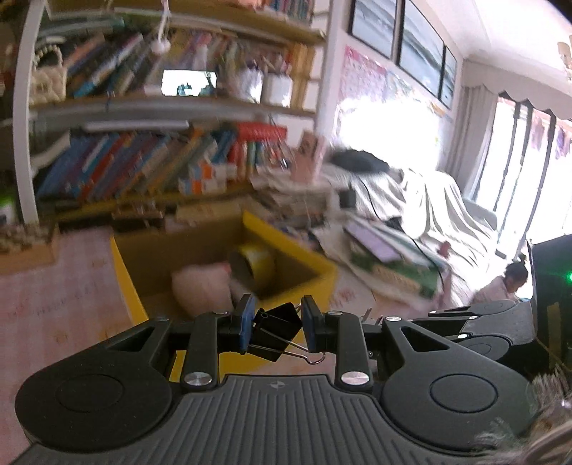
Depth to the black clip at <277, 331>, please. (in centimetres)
Roughly 13.5 centimetres.
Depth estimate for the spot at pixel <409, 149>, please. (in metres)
2.058 metres, roughly.
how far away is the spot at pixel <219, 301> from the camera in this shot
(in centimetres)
Estimated at 34.1 centimetres.
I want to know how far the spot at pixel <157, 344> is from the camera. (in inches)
About 2.9 inches.
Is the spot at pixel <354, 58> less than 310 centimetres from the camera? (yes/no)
Yes.
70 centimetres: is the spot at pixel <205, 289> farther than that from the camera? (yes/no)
No.
